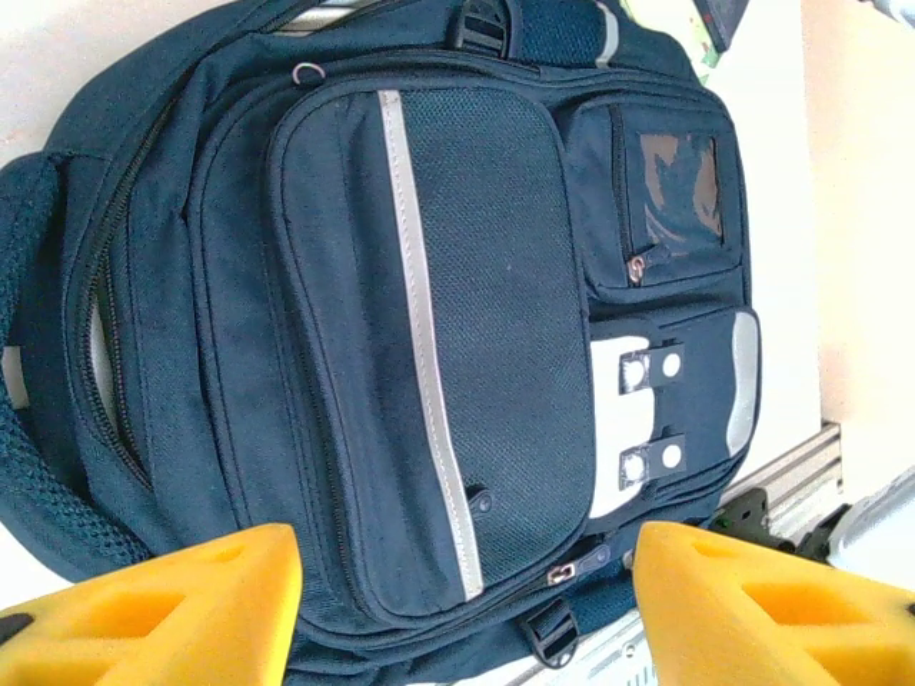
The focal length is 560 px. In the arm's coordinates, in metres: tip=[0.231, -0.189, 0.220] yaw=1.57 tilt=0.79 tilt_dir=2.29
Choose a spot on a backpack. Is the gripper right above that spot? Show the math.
Backpack: at (386, 282)
Going straight down, the gripper lands at: (249, 447)
Error right in the picture ≈ 0.053 m
Error up in the picture ≈ 0.061 m
Picture right, in the arm's axes = (cos(yaw), sin(yaw)) = (cos(1.57), sin(1.57)) = (0.001, 1.000)
Picture up, in the arm's axes = (-sin(yaw), cos(yaw)) = (-1.000, 0.001)
Move = error right · picture right + error up · picture up = 0.053 · (0.001, 1.000) + 0.061 · (-1.000, 0.001) = (-0.061, 0.053) m
New position = tip + move = (0.231, -0.189) + (-0.061, 0.053) = (0.170, -0.136) m
Distance to move = √((-0.061)² + 0.053²) = 0.081 m
Lined up (within 0.02 m)? 0.081 ≥ 0.02, so no
